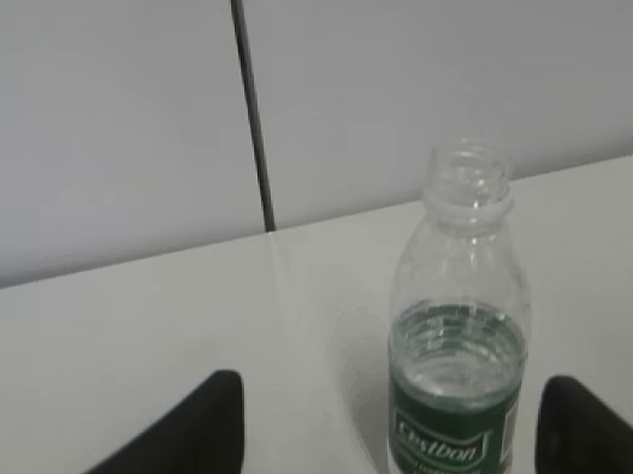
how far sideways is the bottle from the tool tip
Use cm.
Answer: 2.6 centimetres to the right
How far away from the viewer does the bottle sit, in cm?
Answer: 22.8 centimetres
